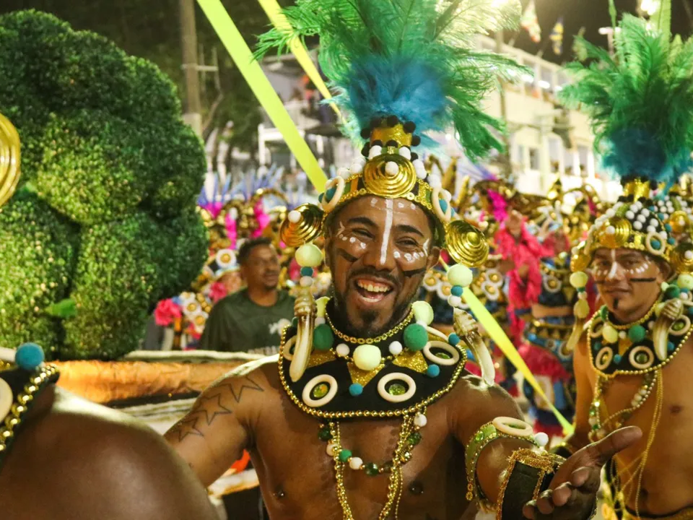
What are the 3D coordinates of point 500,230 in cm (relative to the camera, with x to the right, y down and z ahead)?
(178, -35, 821)

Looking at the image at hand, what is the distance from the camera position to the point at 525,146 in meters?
18.2

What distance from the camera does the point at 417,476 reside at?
2.03 meters

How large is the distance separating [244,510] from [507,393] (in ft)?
6.58

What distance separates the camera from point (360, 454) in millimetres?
2055

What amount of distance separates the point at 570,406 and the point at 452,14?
5112 millimetres

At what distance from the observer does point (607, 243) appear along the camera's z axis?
135 inches

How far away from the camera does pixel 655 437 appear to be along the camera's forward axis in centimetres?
322

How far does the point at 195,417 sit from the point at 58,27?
2.18m

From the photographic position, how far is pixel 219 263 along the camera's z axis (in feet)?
23.7

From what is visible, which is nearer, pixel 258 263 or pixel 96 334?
pixel 96 334

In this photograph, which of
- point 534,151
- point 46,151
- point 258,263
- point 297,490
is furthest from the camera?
point 534,151

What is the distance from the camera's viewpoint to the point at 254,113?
559 inches

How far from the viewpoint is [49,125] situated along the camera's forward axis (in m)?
3.22

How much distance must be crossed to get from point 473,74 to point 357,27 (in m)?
0.42

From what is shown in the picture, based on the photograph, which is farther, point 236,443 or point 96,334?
point 96,334

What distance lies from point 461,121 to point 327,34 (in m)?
0.54

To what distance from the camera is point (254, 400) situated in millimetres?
2132

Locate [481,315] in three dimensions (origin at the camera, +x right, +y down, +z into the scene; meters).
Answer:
(0.55, 0.22, 2.89)

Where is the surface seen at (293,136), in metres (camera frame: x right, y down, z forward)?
(-0.18, -0.42, 2.42)

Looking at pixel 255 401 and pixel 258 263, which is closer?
pixel 255 401

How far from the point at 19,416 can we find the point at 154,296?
9.36 feet

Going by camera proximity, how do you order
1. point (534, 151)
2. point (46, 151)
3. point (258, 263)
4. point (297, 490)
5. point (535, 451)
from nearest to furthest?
point (535, 451) → point (297, 490) → point (46, 151) → point (258, 263) → point (534, 151)
